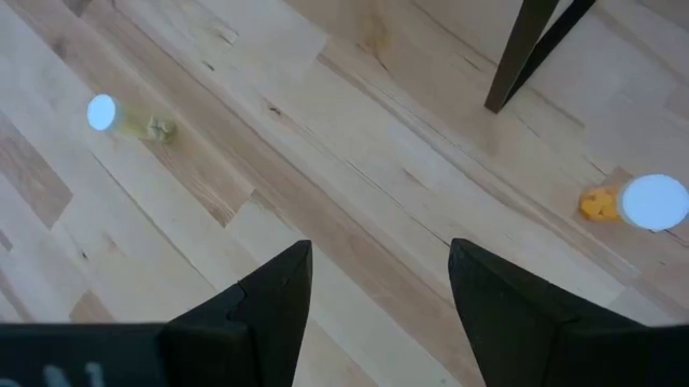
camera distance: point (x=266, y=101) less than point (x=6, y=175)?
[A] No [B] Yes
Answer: [B] Yes
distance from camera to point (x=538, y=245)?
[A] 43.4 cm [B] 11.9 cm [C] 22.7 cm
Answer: [C] 22.7 cm
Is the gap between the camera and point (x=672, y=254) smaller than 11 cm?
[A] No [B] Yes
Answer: [A] No
